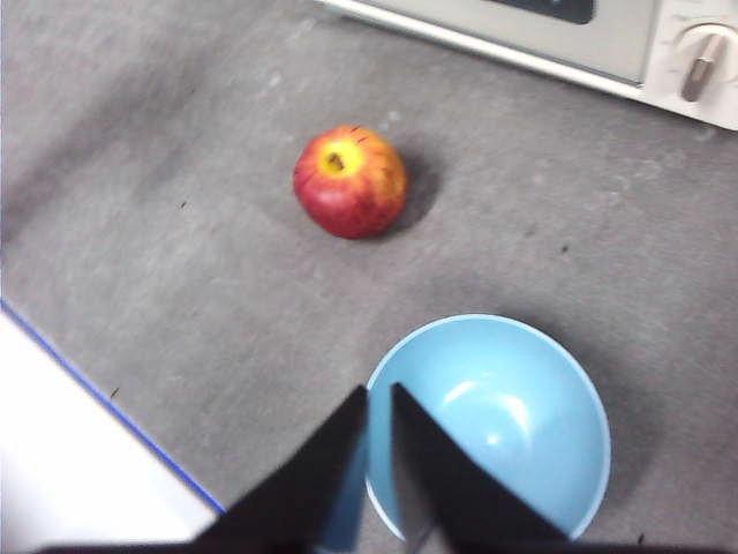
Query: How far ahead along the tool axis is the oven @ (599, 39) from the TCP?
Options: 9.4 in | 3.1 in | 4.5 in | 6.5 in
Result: 9.4 in
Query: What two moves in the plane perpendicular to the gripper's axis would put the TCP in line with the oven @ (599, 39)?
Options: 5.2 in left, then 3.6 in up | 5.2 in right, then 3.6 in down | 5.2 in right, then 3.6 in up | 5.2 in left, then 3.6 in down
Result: 5.2 in right, then 3.6 in up
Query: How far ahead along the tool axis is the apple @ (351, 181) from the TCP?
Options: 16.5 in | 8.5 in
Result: 8.5 in
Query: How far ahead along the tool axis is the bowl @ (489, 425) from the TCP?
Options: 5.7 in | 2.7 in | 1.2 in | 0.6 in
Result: 5.7 in
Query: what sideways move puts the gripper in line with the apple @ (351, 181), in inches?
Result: 0.7 in left.
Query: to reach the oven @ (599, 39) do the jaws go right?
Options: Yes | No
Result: Yes
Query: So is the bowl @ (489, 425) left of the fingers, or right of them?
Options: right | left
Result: right
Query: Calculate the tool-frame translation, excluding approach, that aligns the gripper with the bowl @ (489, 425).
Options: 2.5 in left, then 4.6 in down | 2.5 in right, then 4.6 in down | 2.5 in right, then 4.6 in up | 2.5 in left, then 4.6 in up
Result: 2.5 in right, then 4.6 in down
